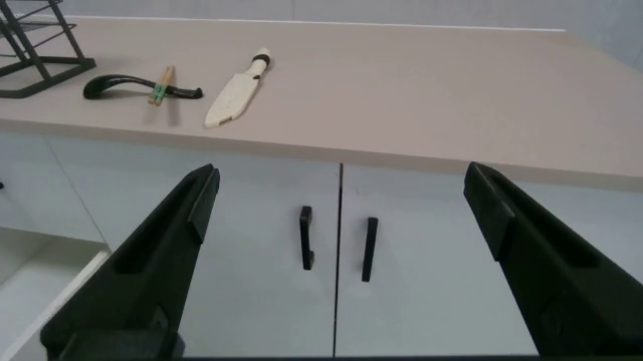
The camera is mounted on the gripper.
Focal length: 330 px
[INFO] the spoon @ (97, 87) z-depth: 43.7 cm
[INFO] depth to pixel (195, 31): 76.2 cm
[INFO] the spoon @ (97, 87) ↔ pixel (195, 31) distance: 39.6 cm
